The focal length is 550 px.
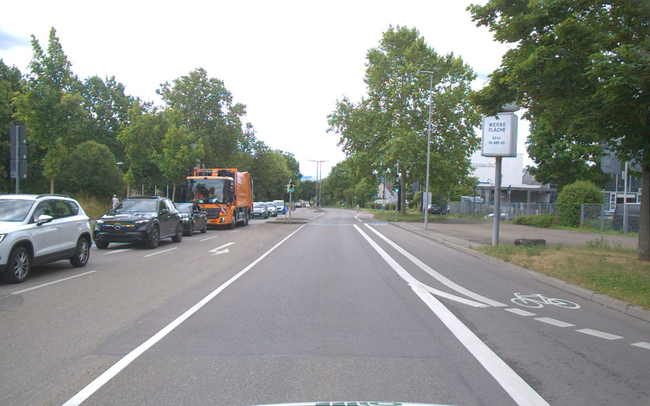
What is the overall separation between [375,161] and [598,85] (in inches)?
1446

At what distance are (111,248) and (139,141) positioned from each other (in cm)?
1310

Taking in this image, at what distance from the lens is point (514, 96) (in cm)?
1251

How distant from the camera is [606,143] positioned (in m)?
12.4

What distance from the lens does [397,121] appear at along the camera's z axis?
161 feet

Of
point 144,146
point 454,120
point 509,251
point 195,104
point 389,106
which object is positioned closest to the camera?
point 509,251

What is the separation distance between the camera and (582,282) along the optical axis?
9658mm

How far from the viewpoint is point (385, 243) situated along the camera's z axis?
20515 mm

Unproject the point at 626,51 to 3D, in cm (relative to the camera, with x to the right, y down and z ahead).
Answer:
(530, -252, 979)

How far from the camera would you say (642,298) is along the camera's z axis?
7967 millimetres

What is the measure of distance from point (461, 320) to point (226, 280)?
4.87m

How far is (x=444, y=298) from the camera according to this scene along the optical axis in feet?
28.2

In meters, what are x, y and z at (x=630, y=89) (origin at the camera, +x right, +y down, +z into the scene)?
(6.20, -2.16, 11.30)

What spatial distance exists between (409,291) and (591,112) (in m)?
5.34

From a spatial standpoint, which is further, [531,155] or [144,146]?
[531,155]

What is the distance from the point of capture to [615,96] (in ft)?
32.8

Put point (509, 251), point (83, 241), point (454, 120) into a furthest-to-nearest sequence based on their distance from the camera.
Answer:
point (454, 120), point (509, 251), point (83, 241)

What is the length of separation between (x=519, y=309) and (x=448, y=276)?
346 centimetres

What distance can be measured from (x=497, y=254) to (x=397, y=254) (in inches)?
114

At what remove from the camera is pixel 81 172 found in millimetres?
39671

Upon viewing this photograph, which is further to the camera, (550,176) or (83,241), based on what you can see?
(550,176)

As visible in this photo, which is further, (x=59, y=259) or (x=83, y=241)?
(x=83, y=241)

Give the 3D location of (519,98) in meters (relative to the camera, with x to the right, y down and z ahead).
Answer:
(4.59, -2.33, 13.25)
